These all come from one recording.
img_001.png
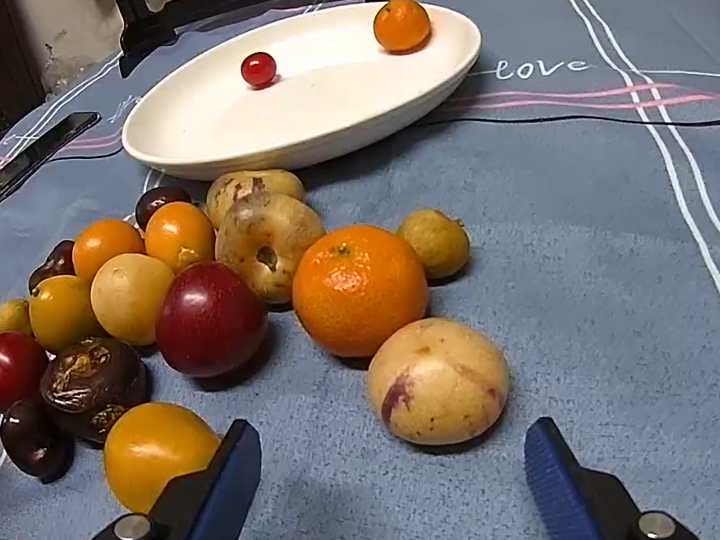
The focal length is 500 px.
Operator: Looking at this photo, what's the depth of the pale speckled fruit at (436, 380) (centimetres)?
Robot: 13.2
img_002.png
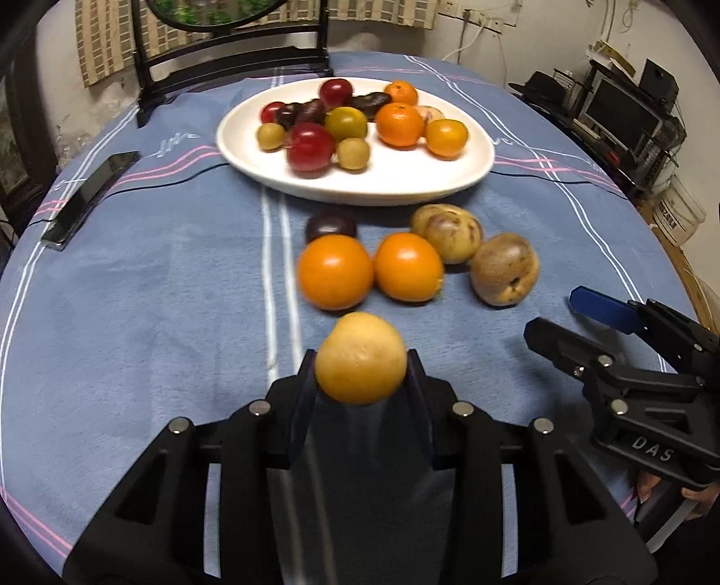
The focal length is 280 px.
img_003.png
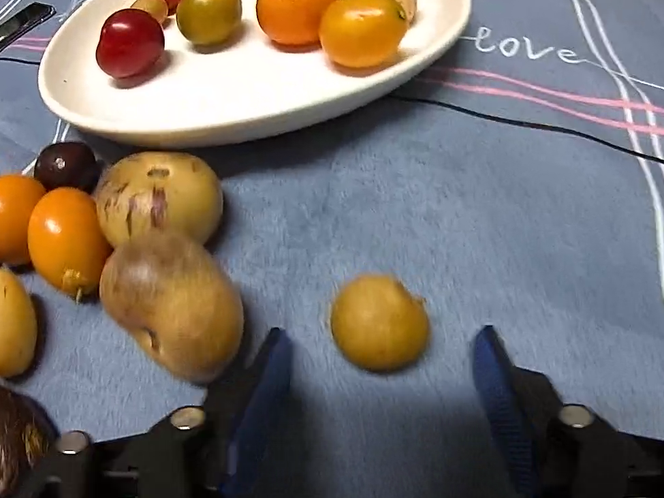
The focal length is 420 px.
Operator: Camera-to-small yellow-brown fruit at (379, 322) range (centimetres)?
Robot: 10.8
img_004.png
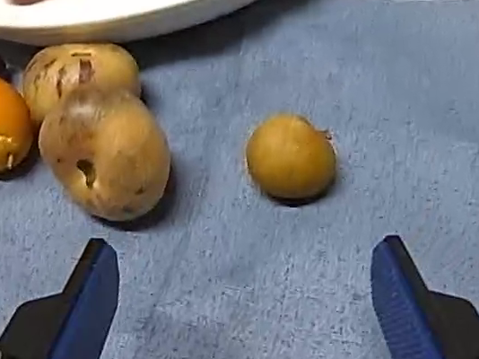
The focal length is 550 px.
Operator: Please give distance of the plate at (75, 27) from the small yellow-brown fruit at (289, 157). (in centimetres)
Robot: 10.6
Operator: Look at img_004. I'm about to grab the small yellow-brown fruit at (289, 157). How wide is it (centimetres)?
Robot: 2.9
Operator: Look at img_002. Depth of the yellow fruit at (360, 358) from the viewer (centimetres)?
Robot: 9.8
